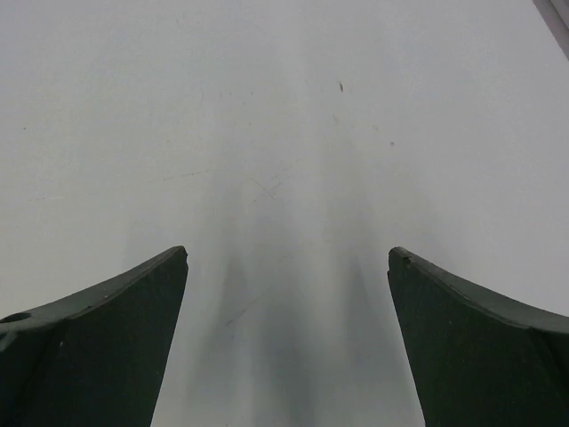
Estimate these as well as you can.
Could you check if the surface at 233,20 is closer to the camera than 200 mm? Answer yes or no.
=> no
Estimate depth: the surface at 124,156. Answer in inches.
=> around 9.7 in
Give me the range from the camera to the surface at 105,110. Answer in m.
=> around 0.268 m
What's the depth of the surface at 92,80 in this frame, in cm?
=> around 28.4 cm
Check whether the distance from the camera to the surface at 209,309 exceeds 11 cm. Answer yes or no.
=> yes
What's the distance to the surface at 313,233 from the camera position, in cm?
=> around 21.2 cm
